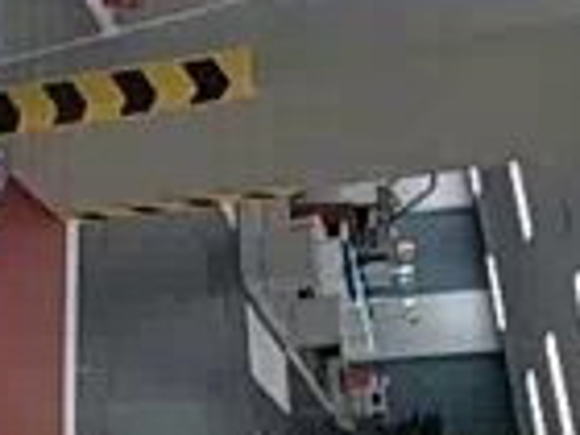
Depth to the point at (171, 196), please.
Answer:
The point at (171, 196) appears at a camera distance of 9.4 feet.
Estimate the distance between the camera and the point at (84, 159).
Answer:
The image puts the point at (84, 159) at a depth of 8.4 feet.
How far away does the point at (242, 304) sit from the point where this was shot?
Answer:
Measured from the camera, the point at (242, 304) is 22.3 feet away.
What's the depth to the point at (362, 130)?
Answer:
Measured from the camera, the point at (362, 130) is 8.4 feet away.
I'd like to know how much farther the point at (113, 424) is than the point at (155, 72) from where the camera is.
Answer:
Along the depth axis, the point at (113, 424) lies beyond the point at (155, 72) by 4.5 feet.
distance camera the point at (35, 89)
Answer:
From the viewpoint of this photo, the point at (35, 89) is 7.5 feet away.
